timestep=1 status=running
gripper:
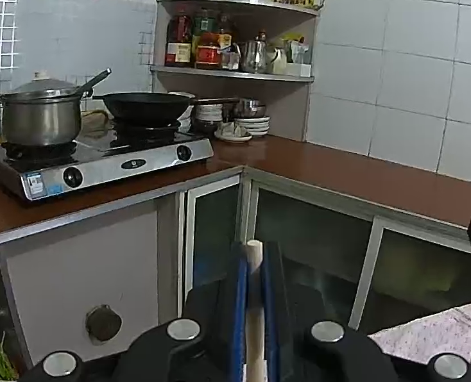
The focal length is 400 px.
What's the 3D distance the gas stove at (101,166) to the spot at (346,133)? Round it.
116 centimeters
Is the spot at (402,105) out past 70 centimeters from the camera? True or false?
true
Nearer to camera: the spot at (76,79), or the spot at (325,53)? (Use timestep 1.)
the spot at (76,79)
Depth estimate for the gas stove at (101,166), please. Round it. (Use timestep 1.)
104 centimeters
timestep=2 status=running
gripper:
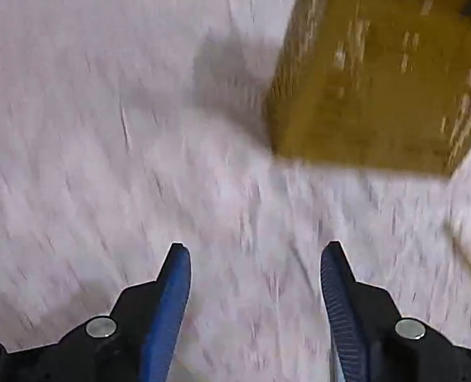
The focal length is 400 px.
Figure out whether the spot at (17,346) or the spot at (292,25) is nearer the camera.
the spot at (17,346)
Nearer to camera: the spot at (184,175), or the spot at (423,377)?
the spot at (423,377)
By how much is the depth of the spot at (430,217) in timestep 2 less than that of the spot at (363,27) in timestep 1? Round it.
133 centimeters
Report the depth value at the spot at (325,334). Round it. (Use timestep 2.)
19 centimeters
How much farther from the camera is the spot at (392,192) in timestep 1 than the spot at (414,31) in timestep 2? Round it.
106 centimeters
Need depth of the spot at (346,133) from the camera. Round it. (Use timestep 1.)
177 centimeters
